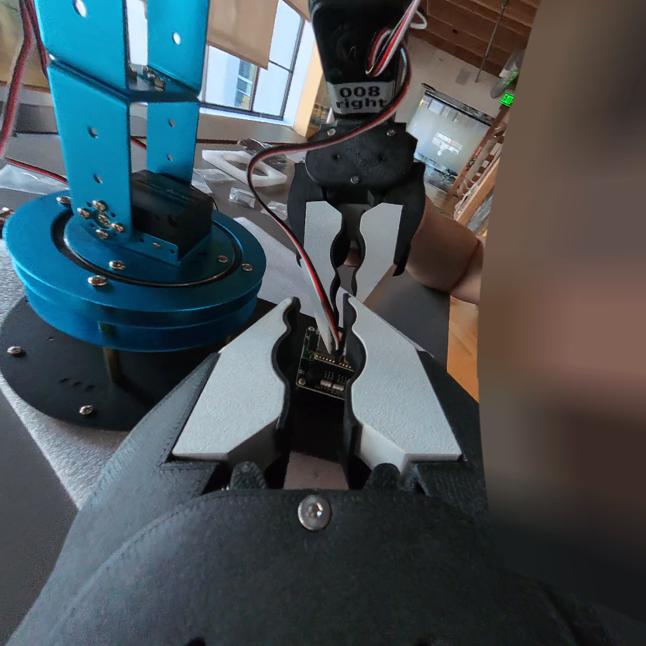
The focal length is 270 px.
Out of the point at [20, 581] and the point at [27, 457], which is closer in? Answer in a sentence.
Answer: The point at [20, 581] is closest.
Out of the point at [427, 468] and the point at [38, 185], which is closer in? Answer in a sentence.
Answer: The point at [427, 468] is closest.
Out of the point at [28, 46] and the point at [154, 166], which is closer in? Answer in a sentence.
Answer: The point at [28, 46] is closest.
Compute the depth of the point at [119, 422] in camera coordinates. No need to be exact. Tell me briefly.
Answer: Approximately 6 inches.
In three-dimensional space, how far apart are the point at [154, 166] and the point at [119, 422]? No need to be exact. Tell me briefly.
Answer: Straight line: 6 inches.
